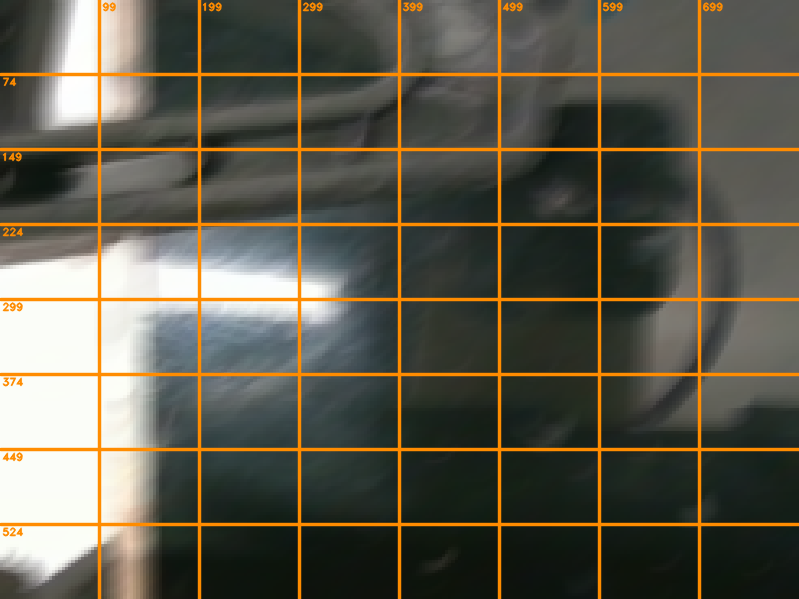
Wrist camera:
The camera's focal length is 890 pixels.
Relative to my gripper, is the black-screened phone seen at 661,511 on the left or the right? right
